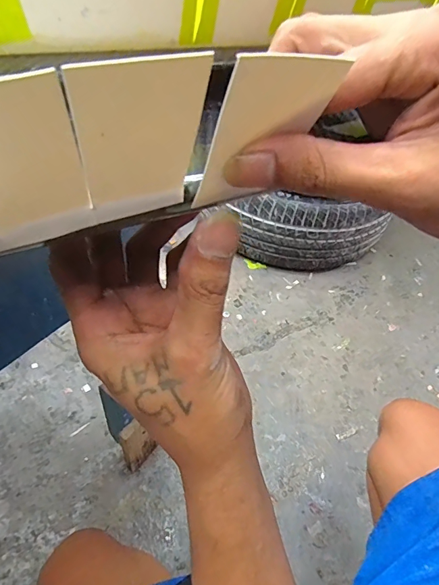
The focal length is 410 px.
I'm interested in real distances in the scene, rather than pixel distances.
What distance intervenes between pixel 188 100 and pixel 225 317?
103.4 centimetres

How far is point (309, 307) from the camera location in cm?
119.4

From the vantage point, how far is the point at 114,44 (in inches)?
7.38

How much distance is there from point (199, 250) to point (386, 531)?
0.53 metres

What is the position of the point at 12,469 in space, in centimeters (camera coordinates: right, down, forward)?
(-41.4, 35.4, 82.0)

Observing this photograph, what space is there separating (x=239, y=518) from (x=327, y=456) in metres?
0.75

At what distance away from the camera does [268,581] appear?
22.8 centimetres

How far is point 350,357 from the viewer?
1089 mm

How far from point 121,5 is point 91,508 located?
827 millimetres

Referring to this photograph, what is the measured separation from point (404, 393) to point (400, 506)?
0.53 meters

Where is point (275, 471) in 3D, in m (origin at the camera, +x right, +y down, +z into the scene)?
(0.116, 0.372, 0.854)

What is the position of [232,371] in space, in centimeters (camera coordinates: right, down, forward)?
(0.6, 3.8, 19.4)

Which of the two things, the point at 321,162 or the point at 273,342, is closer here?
the point at 321,162

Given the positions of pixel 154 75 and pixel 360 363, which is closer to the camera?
pixel 154 75

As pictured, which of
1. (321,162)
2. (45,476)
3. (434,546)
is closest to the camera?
(321,162)

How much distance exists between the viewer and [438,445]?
1.834 ft

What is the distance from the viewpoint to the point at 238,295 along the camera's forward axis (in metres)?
1.21

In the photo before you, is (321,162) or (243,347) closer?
(321,162)

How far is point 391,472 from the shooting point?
57.2cm

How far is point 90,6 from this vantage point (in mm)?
169

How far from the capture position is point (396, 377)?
1051mm

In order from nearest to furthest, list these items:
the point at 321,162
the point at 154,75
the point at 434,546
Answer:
1. the point at 154,75
2. the point at 321,162
3. the point at 434,546

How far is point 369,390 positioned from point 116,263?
3.051 feet
